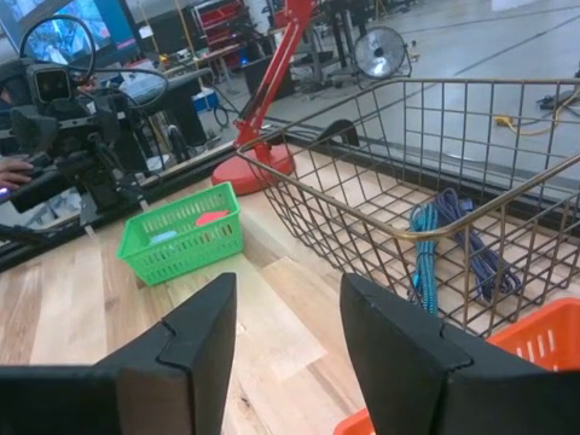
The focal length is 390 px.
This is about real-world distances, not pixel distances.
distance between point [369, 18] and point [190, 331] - 518.6 cm.
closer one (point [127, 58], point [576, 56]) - Point [127, 58].
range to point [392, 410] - 7.9 cm.
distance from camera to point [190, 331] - 6.8 cm.
